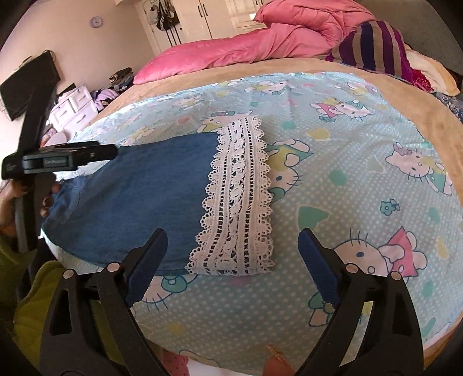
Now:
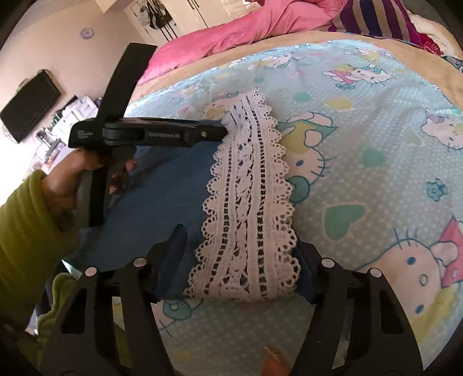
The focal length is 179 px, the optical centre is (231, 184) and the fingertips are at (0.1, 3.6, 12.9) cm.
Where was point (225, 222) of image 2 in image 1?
[220, 217]
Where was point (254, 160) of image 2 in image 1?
[246, 173]
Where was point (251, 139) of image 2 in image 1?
[244, 156]
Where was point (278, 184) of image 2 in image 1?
[262, 193]
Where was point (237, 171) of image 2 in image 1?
[231, 180]
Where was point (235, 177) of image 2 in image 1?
[229, 184]
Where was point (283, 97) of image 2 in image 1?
[273, 123]
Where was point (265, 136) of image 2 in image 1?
[256, 156]
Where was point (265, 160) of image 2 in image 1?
[254, 174]
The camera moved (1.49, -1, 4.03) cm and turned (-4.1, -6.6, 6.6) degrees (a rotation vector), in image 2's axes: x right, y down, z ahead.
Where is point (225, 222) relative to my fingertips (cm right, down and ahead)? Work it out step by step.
Same point in image 1: (220, 217)
Lens distortion: small
Corrected for the turn = (220, 217) rotated by (4.1, 6.6, -6.6) degrees = (244, 204)
Disparity in x = 244 - 225 = 19 px
Pixels from centre = 244 - 231 = 13 px
Depth = (focal length * move right - pixels from centre * move ahead) / disparity = (179 * 1.49 - 13 * 4.03) / 19 = (266.71 - 52.39) / 19 = 214.32 / 19 = 11.3 cm
Right of the camera = (x - centre x) * depth / focal length = (225 - 231) * 11.3 / 179 = -0.4 cm
Down from the camera = (y - centre y) * depth / focal length = (222 - 184) * 11.3 / 179 = 2.4 cm
Offset = (right, down, depth) - fingertips = (-0.4, 2.4, 11.3) - (0.1, 3.6, 12.9) = (-0.5, -1.2, -1.6) cm
Between the fingers? maybe
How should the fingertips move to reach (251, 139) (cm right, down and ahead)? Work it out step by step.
Same point in image 1: (244, 156)
Lens distortion: small
Corrected for the turn = (244, 156) rotated by (4.1, 6.6, -6.6) degrees = (261, 140)
Disparity in x = 261 - 251 = 10 px
Pixels from centre = 261 - 231 = 30 px
Depth = (focal length * move right - pixels from centre * move ahead) / disparity = (179 * 1.49 - 30 * 4.03) / 10 = (266.71 - 120.9) / 10 = 145.81 / 10 = 14.6 cm
Right of the camera = (x - centre x) * depth / focal length = (251 - 231) * 14.6 / 179 = 1.6 cm
Down from the camera = (y - centre y) * depth / focal length = (139 - 184) * 14.6 / 179 = -3.7 cm
Offset = (right, down, depth) - fingertips = (1.6, -3.7, 14.6) - (0.1, 3.6, 12.9) = (1.5, -7.3, 1.7) cm
Between the fingers? no
